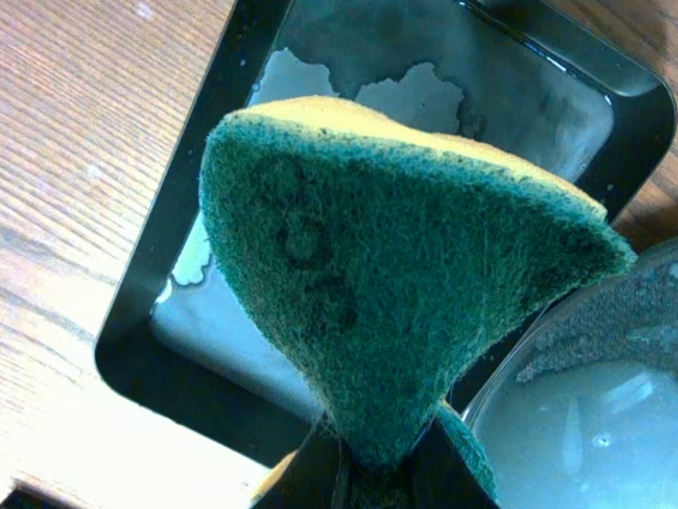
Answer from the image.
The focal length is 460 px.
**Question:** Does pixel (235,190) sit beyond the 3 centimetres mark from the camera?
1. Yes 2. No
**Answer:** 1

**Question:** Pixel (555,410) or pixel (33,471), which one's closer?
1. pixel (33,471) 2. pixel (555,410)
**Answer:** 2

**Question:** Range to pixel (639,310)?
1. 23.8 centimetres 2. 12.5 centimetres 3. 6.5 centimetres 4. 3.4 centimetres
**Answer:** 1

